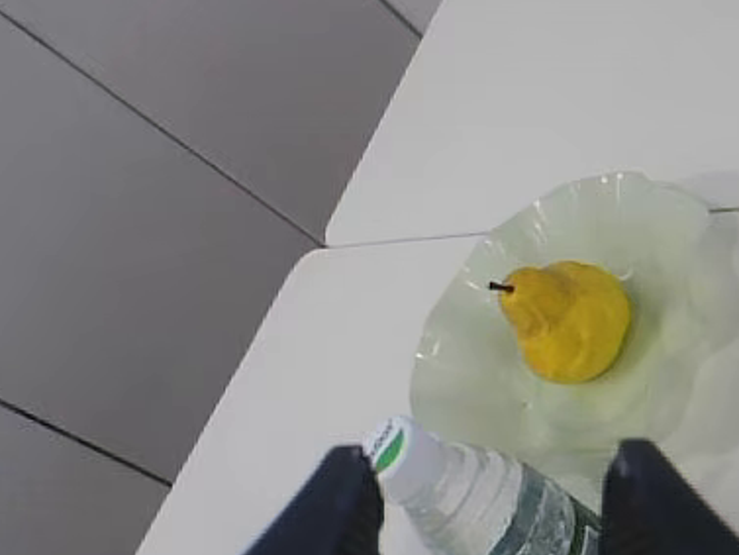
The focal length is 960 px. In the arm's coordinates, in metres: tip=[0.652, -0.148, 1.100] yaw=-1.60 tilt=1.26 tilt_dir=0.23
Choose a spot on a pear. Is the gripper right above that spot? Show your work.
Pear: pixel (571, 320)
Going straight down, the gripper lands: below the image
Gap right in the image ≈ -0.152 m
Gap up in the image ≈ 0.292 m
Image right, in the arm's axes = (cos(yaw), sin(yaw)) = (cos(-1.60), sin(-1.60)) = (-0.029, -1.000)
Image up, in the arm's axes = (-sin(yaw), cos(yaw)) = (1.000, -0.029)
Move = gap right × image right + gap up × image up = -0.152 × (-0.029, -1.000) + 0.292 × (1.000, -0.029) = (0.296, 0.144) m
Target = tip + move = (0.652, -0.148) + (0.296, 0.144) = (0.948, -0.004) m
Length of the move = √(0.296² + 0.144²) = 0.329 m
Lined up (within 0.02 m)? 0.329 ≥ 0.02, so no
